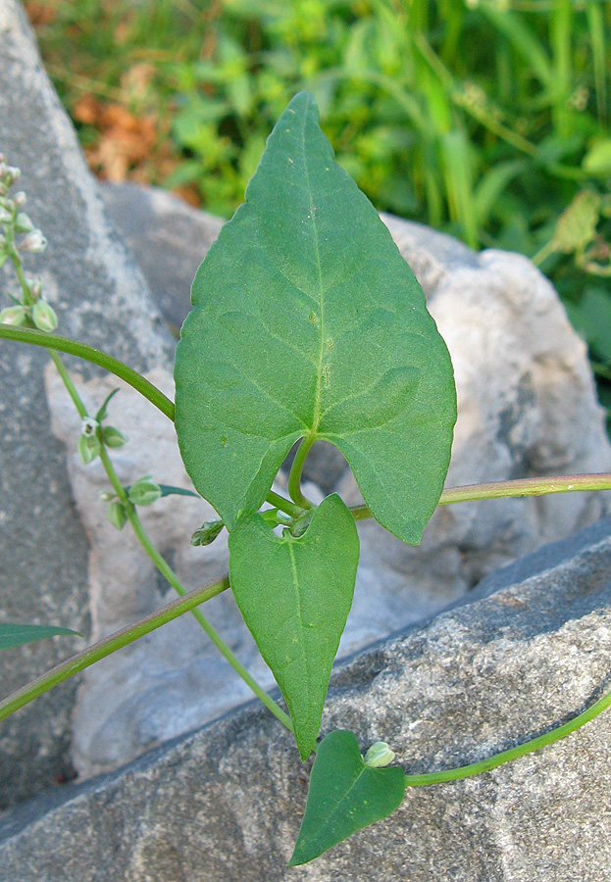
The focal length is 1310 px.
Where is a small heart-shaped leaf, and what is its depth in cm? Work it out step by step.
Position in the image: (298, 603)
Edges: (302, 758), (320, 505)
Apparent span = √((320 - 302)² + (758 - 505)²) = 254 px
Physical span ≈ 3.5 cm
Distance from the camera = focal length × physical span / apparent span = 1310 × 3.5 / 254 = 18.1 cm
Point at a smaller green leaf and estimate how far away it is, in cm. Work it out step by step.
Position in the image: (344, 796)
Edges: (297, 865), (364, 762)
Apparent span = √((364 - 297)² + (865 - 762)²) = 123 px
Physical span ≈ 1.7 cm
Distance from the camera = focal length × physical span / apparent span = 1310 × 1.7 / 123 = 18.1 cm
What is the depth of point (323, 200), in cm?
19.0
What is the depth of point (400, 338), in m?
0.189
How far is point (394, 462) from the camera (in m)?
0.186
